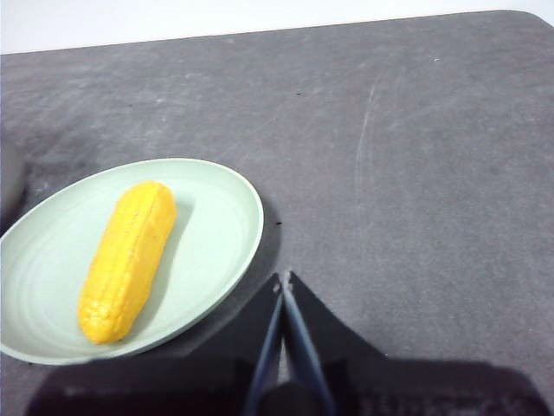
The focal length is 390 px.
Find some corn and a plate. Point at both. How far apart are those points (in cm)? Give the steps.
Corn: at (116, 289), depth ≈ 23.2 cm
Plate: at (48, 247), depth ≈ 31.2 cm
Difference across the image ≈ 8.9 cm
Depth difference = 31.2 - 23.2 = 8.0 cm
Total distance = √(difference across the image² + depth difference²) = √(8.9² + 8.0²) = 12.0 cm
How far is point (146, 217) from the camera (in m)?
0.28
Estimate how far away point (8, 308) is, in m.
0.26
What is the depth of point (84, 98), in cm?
56.3
